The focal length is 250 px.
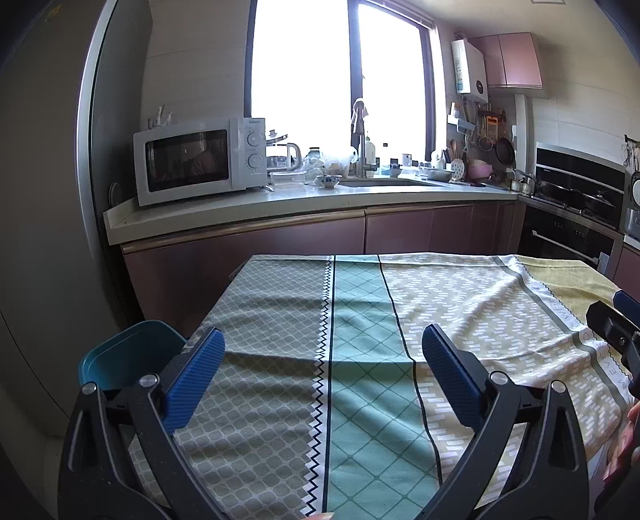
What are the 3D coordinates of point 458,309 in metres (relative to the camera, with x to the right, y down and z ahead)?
(0.191, 0.072, 0.305)

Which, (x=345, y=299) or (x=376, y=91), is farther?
(x=376, y=91)

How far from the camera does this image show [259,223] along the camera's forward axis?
61.2 centimetres

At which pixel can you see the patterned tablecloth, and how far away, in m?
[360, 320], 0.298 m

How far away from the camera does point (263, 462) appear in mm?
131

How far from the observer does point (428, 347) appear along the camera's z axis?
0.337 ft

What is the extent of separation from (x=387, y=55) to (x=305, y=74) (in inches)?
27.05

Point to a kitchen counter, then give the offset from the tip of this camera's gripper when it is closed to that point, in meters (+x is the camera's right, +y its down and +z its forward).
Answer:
(280, 200), offset (-0.108, -0.184, 0.487)

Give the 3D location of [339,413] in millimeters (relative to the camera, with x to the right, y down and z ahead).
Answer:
(14, 129, 177)

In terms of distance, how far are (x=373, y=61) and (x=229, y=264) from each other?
1.582m

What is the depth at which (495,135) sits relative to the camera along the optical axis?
1.573m

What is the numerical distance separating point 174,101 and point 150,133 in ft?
1.346

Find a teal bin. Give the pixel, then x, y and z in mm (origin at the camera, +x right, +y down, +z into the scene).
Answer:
[132,356], at (-339, 175, 316)

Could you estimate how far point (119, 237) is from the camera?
447 millimetres

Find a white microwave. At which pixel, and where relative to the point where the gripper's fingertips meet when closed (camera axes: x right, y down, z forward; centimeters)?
[200, 160], offset (-37.6, -33.7, 52.1)

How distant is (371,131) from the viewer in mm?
1427

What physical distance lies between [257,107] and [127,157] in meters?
0.736

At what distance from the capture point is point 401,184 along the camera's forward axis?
52.21 inches

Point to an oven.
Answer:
[572, 240]

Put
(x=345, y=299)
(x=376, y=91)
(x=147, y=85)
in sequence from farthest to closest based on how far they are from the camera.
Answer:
(x=376, y=91), (x=147, y=85), (x=345, y=299)

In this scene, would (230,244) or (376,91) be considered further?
(376,91)

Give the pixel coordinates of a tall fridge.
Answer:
[48, 180]

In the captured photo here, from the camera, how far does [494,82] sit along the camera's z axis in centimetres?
130.6
